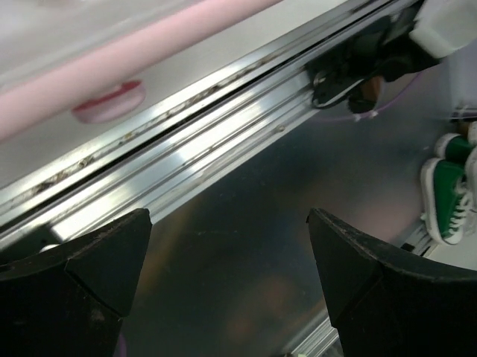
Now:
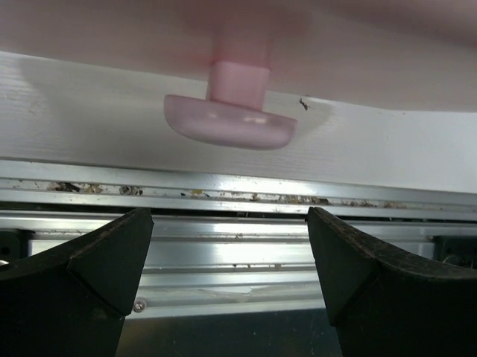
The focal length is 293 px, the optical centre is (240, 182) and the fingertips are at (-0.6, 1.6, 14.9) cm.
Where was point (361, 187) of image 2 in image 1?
[237, 61]
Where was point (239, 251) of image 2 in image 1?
[190, 149]
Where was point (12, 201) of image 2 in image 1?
[18, 215]
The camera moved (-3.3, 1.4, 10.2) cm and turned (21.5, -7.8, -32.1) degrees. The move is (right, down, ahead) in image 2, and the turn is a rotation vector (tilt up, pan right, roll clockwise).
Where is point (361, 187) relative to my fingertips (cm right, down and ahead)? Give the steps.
Same point in image 1: (237, 61)
Lens distortion: small
Without the rotation = (237, 61) rotated by (-21.5, 7.8, 32.1) degrees = (307, 197)
Parallax in x = 307 - 361 = -54 px
Pixels from centre = 307 - 240 = 67 px
Depth = (focal length * move right - pixels from centre * move ahead) / parallax = (293 * (-3.3) - 67 * 10.2) / (-54) = (-966.9 - 683.4) / (-54) = -1650.3 / (-54) = 30.6 cm
Right of the camera = (x - centre x) * depth / focal length = (361 - 240) * 30.6 / 293 = 12.6 cm
Down from the camera = (y - centre y) * depth / focal length = (187 - 182) * 30.6 / 293 = 0.5 cm
From the fingertips = (right, down, depth) - fingertips = (12.6, 0.5, 30.6) - (-0.6, 1.6, 14.9) = (13.2, -1.1, 15.7) cm
Would the fingertips close on that exact spot? no
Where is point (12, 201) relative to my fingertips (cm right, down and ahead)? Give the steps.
Same point in image 1: (18, 215)
Lens distortion: small
Without the rotation = (18, 215) rotated by (-21.5, 7.8, 32.1) degrees = (54, 209)
Parallax in x = 54 - 12 = 42 px
Pixels from centre = 54 - 240 = -186 px
Depth = (focal length * move right - pixels from centre * move ahead) / parallax = (293 * (-3.3) - (-186) * 10.2) / 42 = (-966.9 - (-1897.2)) / 42 = 930.3 / 42 = 22.1 cm
Right of the camera ~ -17.5 cm
Down from the camera ~ 1.4 cm
From the fingertips = (right, down, depth) - fingertips = (-17.5, 1.4, 22.1) - (-0.6, 1.6, 14.9) = (-16.9, -0.2, 7.2) cm
Would the fingertips close on that exact spot? no
